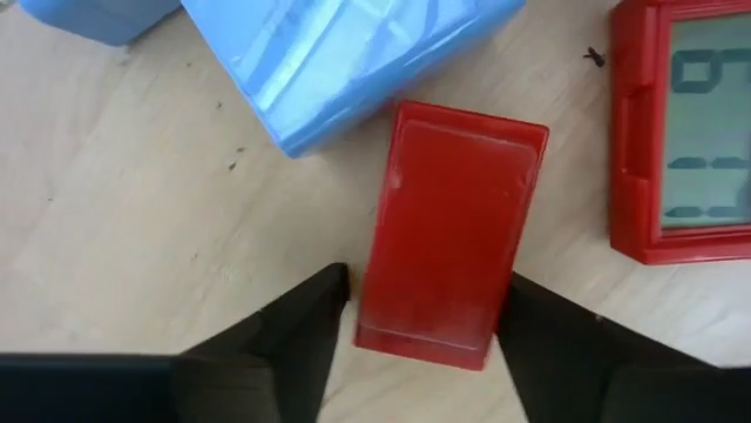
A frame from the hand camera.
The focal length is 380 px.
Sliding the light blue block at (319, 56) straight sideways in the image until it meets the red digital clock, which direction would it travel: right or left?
right

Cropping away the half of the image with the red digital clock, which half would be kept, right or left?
left

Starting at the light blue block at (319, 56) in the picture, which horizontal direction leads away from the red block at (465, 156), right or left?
left

